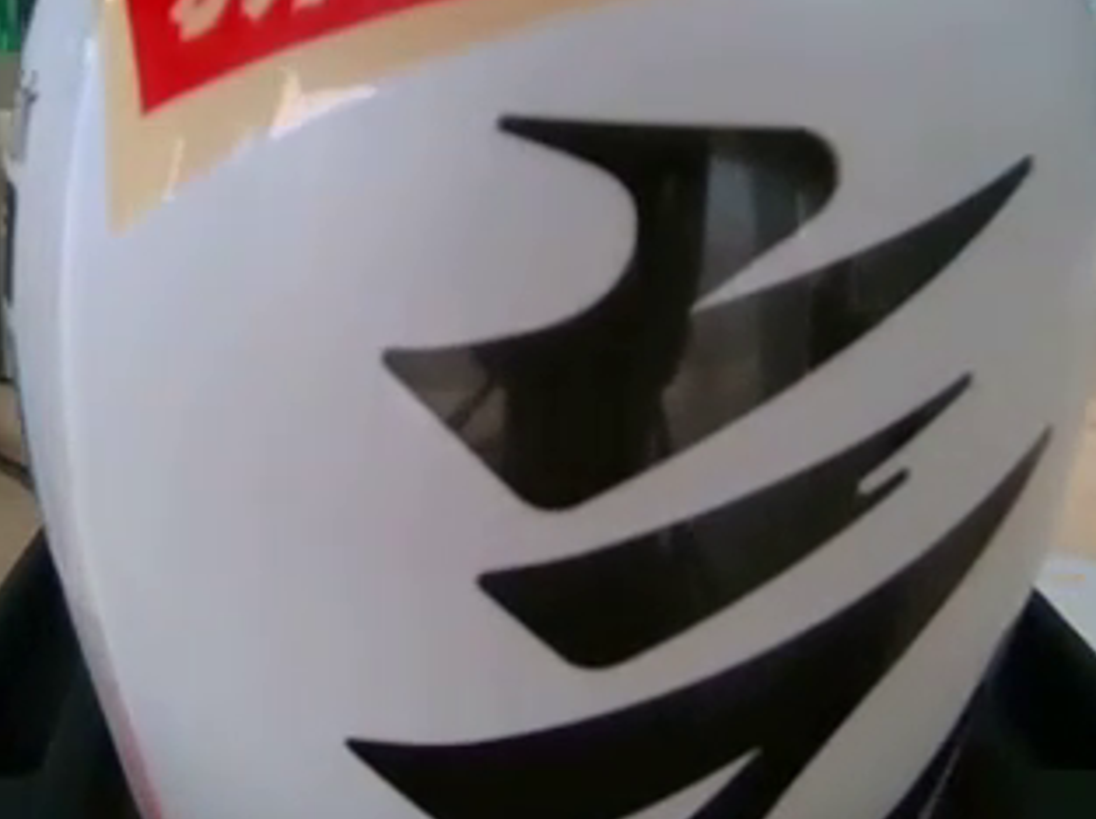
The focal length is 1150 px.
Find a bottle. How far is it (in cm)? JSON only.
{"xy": [548, 498], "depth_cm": 6.0}
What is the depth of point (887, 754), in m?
0.07
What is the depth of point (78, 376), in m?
0.06
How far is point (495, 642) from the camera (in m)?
0.06
